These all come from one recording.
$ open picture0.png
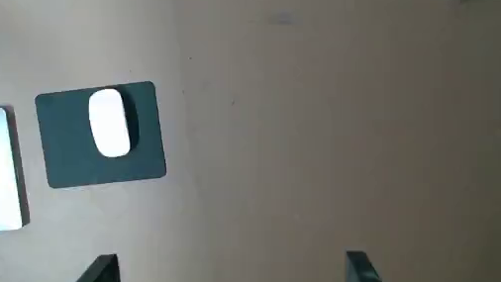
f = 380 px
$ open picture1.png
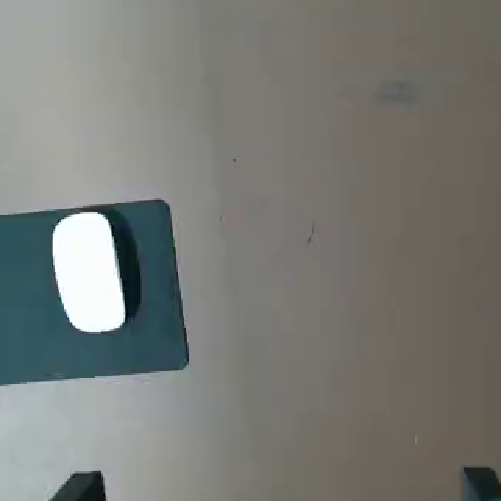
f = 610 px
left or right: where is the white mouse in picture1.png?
left
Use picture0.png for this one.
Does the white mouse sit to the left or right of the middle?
left
